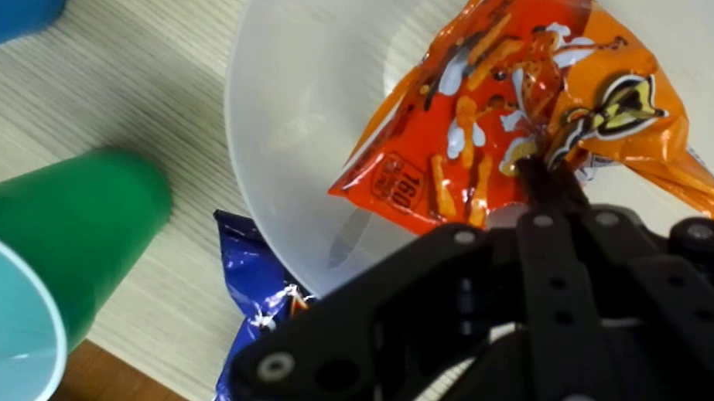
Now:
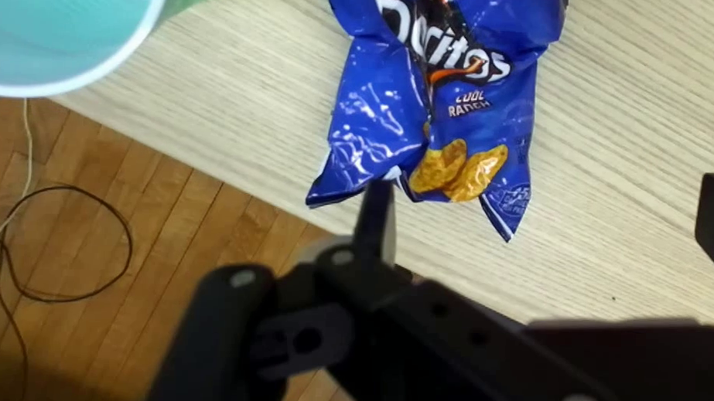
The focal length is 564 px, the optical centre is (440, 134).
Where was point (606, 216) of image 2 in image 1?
out of view
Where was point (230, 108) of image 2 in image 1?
[153, 319]
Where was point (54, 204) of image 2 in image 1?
hidden
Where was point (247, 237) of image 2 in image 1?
hidden
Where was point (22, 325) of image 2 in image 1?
hidden
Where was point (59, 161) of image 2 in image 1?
hidden
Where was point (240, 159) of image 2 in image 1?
[157, 357]
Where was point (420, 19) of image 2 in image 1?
hidden
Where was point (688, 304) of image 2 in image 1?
out of view
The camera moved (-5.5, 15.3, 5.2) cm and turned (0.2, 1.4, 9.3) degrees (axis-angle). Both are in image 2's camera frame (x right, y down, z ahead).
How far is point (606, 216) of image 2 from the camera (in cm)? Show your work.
Match in image 1: out of view, so can't triangulate
Depth by eye ≈ 31.3 cm
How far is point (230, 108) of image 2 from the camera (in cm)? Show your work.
Match in image 1: (153, 319)
Lens distortion: small
Without the rotation = (153, 319) rotated by (-0.2, -1.4, -9.3) degrees = (170, 369)
Shift in y = 369 − 108 = 261 px
Pixels from centre = 369 − 134 = 235 px
Depth = (focal length × move down − pixels from centre × move ahead) / shift = (564 × 15.3 − 235 × 5.2) / 261 = (8629.2 − 1222) / 261 = 7407.2 / 261 = 28.4 cm
